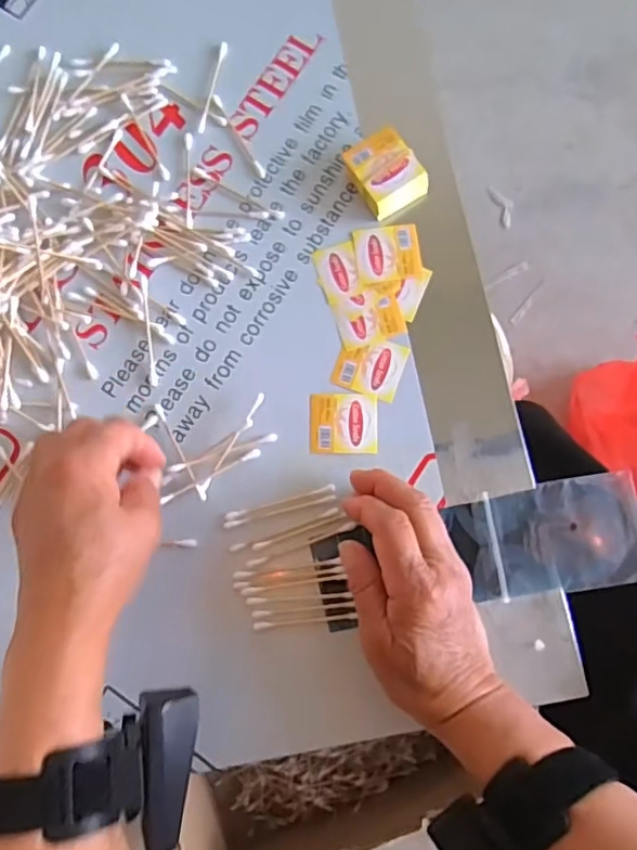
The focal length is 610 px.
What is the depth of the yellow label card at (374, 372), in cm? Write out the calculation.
Opposite edges: (339, 354), (401, 377)
Physical size ≈ 4.4 cm
Apparent size = √((401 - 339)² + (377 - 354)²) = 66 px
Distance = focal length × physical size / apparent size = 610 × 4.4 / 66 = 40.7 cm
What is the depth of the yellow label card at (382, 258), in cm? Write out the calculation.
Opposite edges: (355, 260), (420, 248)
Physical size ≈ 4.5 cm
Apparent size = √((420 - 355)² + (260 - 248)²) = 66 px
Distance = focal length × physical size / apparent size = 610 × 4.5 / 66 = 41.6 cm
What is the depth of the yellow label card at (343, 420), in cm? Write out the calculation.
Opposite edges: (308, 424), (377, 424)
Physical size ≈ 4.5 cm
Apparent size = 377 - 308 = 69 px
Distance = focal length × physical size / apparent size = 610 × 4.5 / 69 = 39.8 cm
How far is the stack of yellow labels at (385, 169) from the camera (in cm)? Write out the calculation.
Opposite edges: (366, 138), (408, 207)
Physical size ≈ 5.5 cm
Apparent size = √((408 - 366)² + (207 - 138)²) = 81 px
Distance = focal length × physical size / apparent size = 610 × 5.5 / 81 = 41.4 cm
